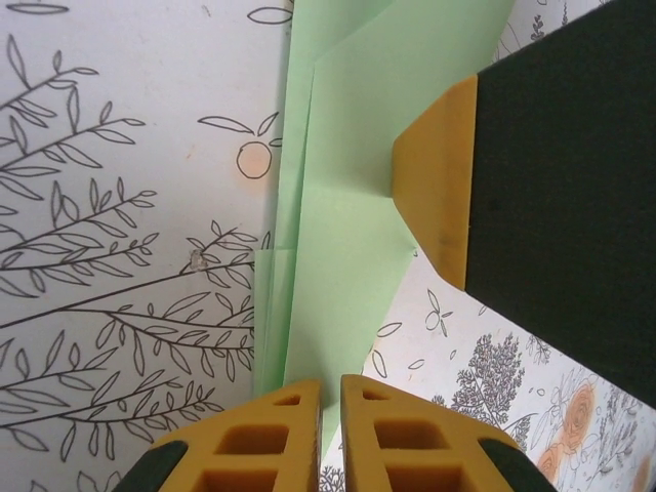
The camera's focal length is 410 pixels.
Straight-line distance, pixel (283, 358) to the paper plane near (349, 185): 4.6 centimeters.
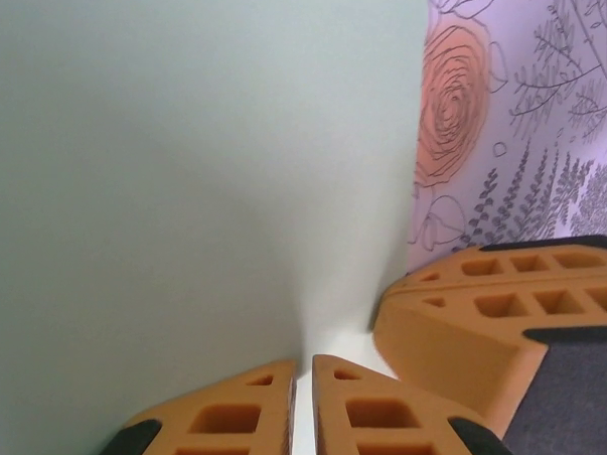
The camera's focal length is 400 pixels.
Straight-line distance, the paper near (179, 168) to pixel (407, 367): 7.5 centimeters.
